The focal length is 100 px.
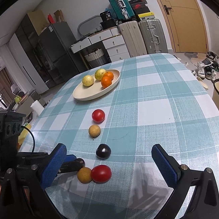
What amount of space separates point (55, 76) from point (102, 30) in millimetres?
1743

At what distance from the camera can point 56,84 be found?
2.61 metres

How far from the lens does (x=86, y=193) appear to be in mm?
131

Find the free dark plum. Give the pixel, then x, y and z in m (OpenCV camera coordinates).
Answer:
[103, 152], at (-0.009, 0.071, 0.164)

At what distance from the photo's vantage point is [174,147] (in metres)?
0.14

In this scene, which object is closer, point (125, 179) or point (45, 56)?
point (125, 179)

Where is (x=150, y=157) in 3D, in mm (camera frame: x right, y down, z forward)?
(67, 76, 144)

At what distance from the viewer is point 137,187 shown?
11.6 cm

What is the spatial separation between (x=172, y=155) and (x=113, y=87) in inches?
10.02

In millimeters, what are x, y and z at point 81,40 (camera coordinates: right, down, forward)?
(-505, -1258, 1531)

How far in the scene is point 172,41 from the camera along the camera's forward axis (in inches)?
58.04

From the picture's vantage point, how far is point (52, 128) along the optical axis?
318 mm

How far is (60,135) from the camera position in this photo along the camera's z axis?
0.902 feet

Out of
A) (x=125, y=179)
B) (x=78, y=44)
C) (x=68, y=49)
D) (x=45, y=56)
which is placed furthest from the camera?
(x=45, y=56)

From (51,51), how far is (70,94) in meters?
2.09

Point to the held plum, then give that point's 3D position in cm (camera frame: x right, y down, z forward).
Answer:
(80, 161), at (-5.3, 9.5, 16.8)

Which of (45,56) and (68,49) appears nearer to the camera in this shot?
(68,49)

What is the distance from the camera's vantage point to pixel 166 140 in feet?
0.51

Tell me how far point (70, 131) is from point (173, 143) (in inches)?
9.76
